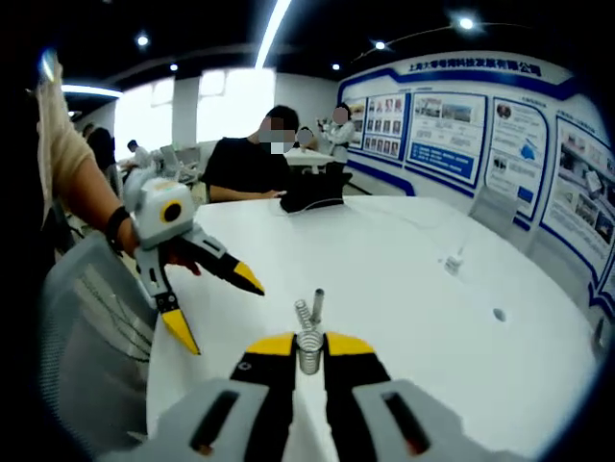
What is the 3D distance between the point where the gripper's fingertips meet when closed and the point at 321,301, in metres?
0.126

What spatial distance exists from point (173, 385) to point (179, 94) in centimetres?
504.2

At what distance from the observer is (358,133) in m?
3.521

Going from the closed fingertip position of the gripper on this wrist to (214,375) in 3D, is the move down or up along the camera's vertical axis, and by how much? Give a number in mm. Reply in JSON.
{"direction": "down", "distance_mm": 99}

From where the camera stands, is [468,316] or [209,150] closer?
[468,316]

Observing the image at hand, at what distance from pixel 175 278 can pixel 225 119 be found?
14.735 ft

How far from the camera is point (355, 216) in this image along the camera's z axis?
629 millimetres

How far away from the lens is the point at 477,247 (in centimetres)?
50.4

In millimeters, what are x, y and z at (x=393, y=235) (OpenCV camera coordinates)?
(230, -8, 529)

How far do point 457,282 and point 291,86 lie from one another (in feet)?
16.080

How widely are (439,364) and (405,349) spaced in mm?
59

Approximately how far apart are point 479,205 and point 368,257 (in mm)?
1751

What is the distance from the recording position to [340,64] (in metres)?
3.185

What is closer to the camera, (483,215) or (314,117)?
(483,215)

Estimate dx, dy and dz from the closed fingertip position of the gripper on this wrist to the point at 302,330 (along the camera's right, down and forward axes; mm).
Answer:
(-15, 64, 130)

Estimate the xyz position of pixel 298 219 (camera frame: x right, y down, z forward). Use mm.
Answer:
(-34, -51, 571)

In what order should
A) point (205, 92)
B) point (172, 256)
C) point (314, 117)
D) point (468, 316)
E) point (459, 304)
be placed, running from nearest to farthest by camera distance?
point (172, 256)
point (468, 316)
point (459, 304)
point (205, 92)
point (314, 117)

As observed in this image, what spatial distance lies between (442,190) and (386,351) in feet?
8.038

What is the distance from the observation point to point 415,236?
1.759ft

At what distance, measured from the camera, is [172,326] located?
141 millimetres

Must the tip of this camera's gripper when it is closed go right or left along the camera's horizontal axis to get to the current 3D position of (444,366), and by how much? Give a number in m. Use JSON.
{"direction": "right", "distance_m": 0.181}

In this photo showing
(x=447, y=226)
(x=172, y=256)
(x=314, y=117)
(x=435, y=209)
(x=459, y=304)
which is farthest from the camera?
(x=314, y=117)

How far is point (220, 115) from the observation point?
3478 mm

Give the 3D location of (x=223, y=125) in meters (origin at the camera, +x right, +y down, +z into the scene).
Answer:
(-1.895, -2.446, 3.621)

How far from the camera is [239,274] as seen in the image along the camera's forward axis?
0.224m

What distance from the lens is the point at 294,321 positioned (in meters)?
0.268

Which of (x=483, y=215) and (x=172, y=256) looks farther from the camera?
(x=483, y=215)
